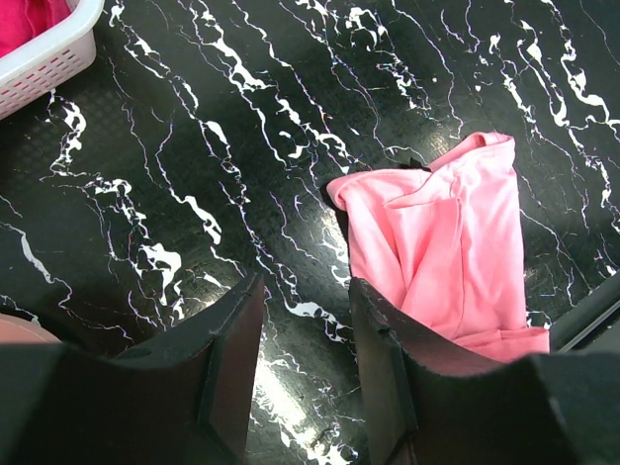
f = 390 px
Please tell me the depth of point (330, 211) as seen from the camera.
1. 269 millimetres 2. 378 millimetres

2. 378 millimetres

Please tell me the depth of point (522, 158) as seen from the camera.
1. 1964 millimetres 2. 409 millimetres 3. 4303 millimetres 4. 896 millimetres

2. 409 millimetres

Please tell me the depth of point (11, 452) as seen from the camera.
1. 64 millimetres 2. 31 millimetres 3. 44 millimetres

2. 31 millimetres

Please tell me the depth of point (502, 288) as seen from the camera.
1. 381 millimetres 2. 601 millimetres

1. 381 millimetres

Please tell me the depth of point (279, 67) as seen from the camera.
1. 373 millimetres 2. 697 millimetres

1. 373 millimetres

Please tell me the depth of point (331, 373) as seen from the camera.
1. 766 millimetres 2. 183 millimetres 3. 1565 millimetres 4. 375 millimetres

4. 375 millimetres

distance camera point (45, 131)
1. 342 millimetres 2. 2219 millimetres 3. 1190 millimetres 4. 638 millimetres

1. 342 millimetres

